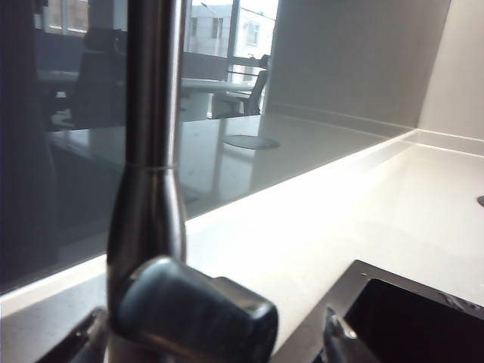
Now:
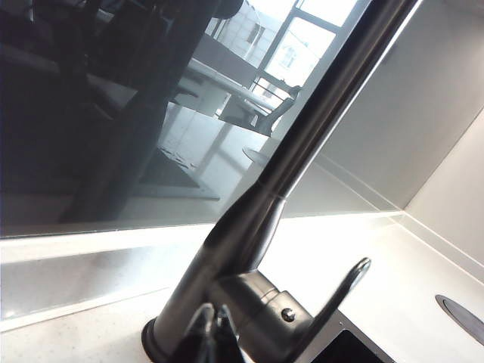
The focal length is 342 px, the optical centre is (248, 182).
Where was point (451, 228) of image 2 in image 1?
[473, 124]
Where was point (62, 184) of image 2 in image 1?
out of view
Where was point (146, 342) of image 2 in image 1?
out of view
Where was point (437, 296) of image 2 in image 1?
[479, 198]
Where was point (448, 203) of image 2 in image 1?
[460, 99]
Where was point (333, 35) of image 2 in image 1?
out of view
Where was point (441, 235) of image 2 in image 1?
[466, 135]
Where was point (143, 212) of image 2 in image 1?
[62, 250]
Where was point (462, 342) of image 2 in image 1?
out of view
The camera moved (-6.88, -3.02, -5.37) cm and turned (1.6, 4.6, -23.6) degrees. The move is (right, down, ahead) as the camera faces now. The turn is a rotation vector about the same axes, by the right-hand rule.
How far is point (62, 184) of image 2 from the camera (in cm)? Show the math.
Same point in image 1: out of view, so can't triangulate
Estimated depth ~ 21.3 cm
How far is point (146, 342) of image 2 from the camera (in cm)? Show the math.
Same point in image 1: out of view, so can't triangulate
Estimated depth ~ 24.6 cm
